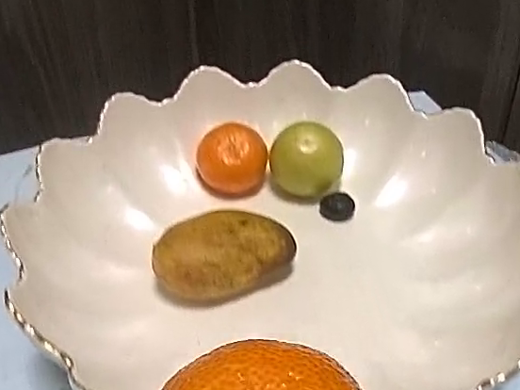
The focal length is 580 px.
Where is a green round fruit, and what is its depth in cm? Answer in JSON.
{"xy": [306, 158], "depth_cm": 34.9}
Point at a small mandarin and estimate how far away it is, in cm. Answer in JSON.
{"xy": [233, 154], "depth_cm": 35.6}
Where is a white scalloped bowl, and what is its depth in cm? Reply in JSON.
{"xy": [421, 295], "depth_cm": 31.8}
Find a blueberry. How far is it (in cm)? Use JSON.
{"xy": [338, 205], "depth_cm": 35.7}
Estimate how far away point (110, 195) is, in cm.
34.7
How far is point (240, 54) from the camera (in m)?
0.643
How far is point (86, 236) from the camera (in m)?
0.325
